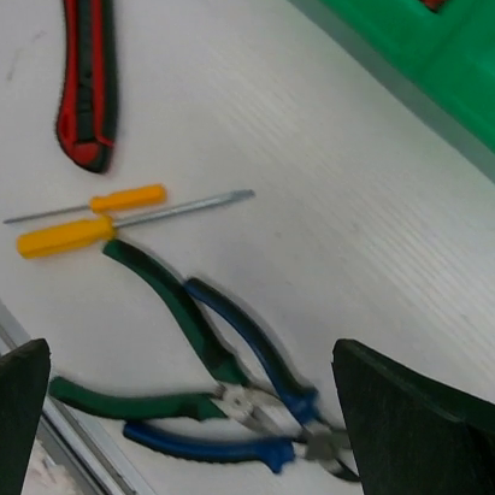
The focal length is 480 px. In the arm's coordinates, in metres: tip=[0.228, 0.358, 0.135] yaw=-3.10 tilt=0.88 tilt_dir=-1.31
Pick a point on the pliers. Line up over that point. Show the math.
Pliers: pixel (225, 348)
Where the gripper would land: (249, 319)
Gap right in the image ~ -0.017 m
Gap up in the image ~ -0.018 m
Image right, in the arm's axes = (cos(yaw), sin(yaw)) = (cos(-3.10), sin(-3.10)) = (-0.999, -0.042)
Image up, in the arm's axes = (-sin(yaw), cos(yaw)) = (0.042, -0.999)
Move = gap right * image right + gap up * image up = -0.017 * (-0.999, -0.042) + (-0.018) * (0.042, -0.999) = (0.016, 0.019) m
New position = tip + move = (0.228, 0.358) + (0.016, 0.019) = (0.244, 0.377) m
Length of the move = sqrt(0.016**2 + 0.019**2) = 0.025 m
Lined up already (within 0.02 m)? 0.025 >= 0.02, so no
